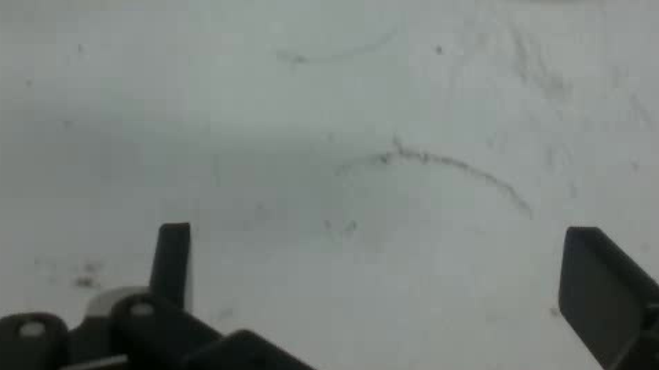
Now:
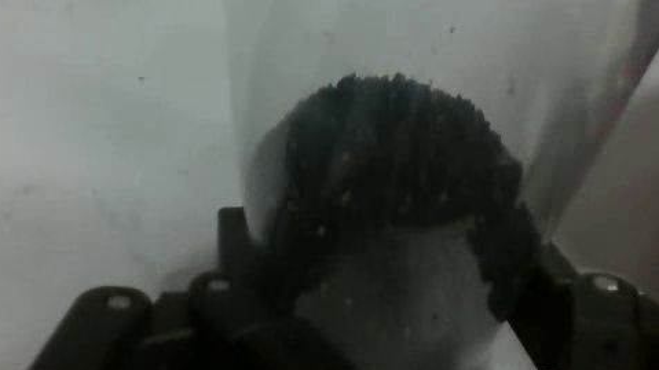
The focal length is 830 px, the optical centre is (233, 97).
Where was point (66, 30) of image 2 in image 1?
out of view
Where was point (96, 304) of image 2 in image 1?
on the gripper
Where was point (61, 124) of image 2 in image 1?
out of view
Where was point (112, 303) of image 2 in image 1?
on the gripper
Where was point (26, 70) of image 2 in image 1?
out of view
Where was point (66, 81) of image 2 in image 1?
out of view
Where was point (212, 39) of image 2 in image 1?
out of view
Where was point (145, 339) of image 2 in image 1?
on the gripper
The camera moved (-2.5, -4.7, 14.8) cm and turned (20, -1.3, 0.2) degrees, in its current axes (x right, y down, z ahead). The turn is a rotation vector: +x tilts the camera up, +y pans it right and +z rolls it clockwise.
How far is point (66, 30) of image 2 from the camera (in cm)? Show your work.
Same point in image 1: out of view, so can't triangulate
Estimated depth ≈ 27.2 cm
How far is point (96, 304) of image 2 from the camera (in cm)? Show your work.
Same point in image 1: it moves with the camera, so can't triangulate
Estimated depth ≈ 12.8 cm
